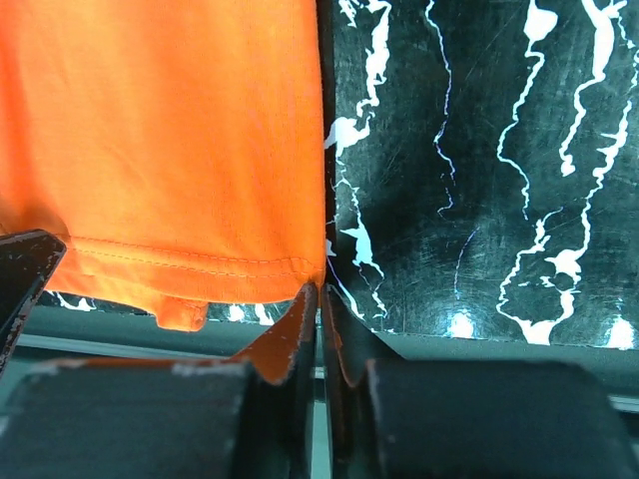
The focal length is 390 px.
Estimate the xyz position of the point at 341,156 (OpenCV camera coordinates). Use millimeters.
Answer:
(6, -28, 125)

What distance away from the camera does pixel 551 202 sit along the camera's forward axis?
114 mm

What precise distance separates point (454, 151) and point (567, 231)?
0.042 meters

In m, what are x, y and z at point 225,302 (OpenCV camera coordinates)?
(-0.039, 0.023, 0.153)

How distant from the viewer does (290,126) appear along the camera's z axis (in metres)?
0.120

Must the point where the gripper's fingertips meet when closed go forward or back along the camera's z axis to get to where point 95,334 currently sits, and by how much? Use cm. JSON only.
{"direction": "forward", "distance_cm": 7.0}

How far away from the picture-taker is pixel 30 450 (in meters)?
0.030

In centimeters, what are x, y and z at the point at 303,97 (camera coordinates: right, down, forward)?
(-0.6, -4.3, 11.5)

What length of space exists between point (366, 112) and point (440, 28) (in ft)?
0.094

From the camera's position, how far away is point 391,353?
0.279 feet

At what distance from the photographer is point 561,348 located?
0.461ft

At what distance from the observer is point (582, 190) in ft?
0.362

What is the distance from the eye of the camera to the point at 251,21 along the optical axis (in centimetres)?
10.9

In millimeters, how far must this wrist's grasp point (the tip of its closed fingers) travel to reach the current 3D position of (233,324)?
54

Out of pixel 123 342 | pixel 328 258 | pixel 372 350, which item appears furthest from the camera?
pixel 123 342

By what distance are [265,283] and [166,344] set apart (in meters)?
0.092

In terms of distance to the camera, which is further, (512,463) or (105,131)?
(105,131)

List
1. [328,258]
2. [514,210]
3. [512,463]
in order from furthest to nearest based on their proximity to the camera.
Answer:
[328,258]
[514,210]
[512,463]

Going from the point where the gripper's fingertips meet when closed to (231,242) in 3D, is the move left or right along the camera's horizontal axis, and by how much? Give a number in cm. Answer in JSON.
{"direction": "left", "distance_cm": 3.2}

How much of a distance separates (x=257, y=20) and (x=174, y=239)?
0.270ft

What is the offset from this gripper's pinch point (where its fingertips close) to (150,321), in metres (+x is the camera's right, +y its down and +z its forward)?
(-0.086, 0.020, 0.049)

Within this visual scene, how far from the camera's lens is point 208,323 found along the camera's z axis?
0.186 meters

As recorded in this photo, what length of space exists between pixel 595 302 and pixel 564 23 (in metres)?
0.085

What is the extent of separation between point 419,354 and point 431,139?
0.091 metres

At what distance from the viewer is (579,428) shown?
0.030m

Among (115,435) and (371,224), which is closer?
(115,435)

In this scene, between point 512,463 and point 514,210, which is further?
point 514,210
